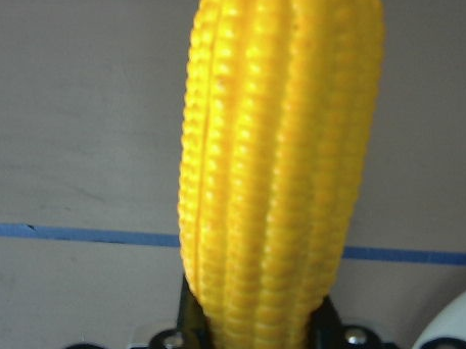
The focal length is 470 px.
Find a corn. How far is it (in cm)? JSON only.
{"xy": [285, 51], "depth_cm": 10.1}
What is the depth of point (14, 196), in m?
0.34
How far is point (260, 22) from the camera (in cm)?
10.2
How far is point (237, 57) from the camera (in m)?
0.10
